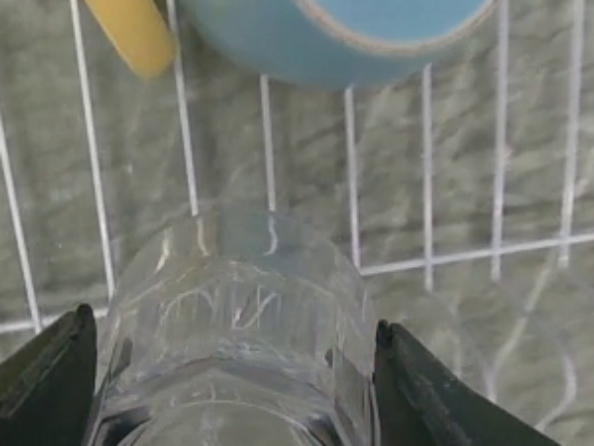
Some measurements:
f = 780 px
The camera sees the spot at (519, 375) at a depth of 36.4 centimeters.
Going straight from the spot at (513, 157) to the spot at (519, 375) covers 10.5 centimeters.
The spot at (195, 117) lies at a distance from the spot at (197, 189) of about 2.7 centimeters.
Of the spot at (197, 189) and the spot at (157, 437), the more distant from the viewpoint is the spot at (197, 189).
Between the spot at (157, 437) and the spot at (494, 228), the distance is 24.9 centimeters.
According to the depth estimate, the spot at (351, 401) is 12.6 centimeters from the camera.
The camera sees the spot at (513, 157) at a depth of 33.1 centimeters.
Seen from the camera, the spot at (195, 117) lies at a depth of 28.8 centimeters.
